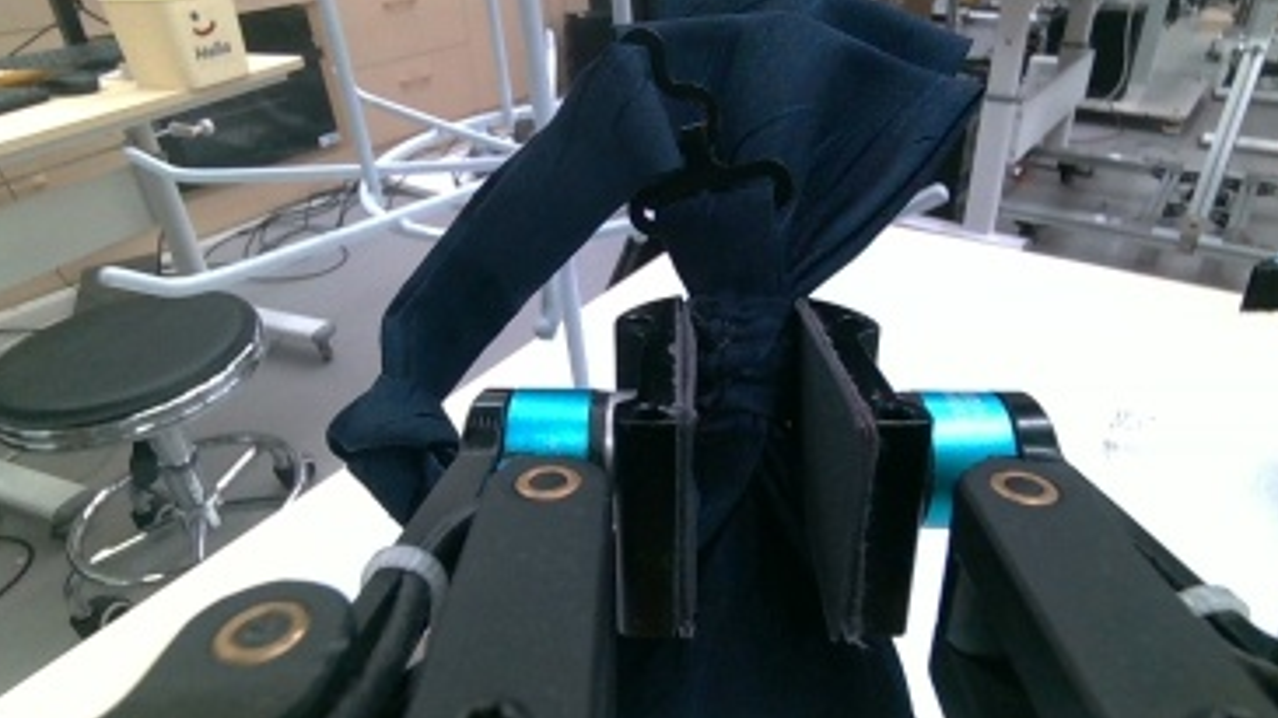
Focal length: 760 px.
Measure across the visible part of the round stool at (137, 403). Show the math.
Actual span ≈ 36.0 cm
Opposite edges: (91, 310), (205, 539)
Span in the image = √((205 − 91)² + (539 − 310)²) = 256 px
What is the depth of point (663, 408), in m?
0.081
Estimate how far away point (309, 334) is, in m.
1.684
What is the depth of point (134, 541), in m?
1.170
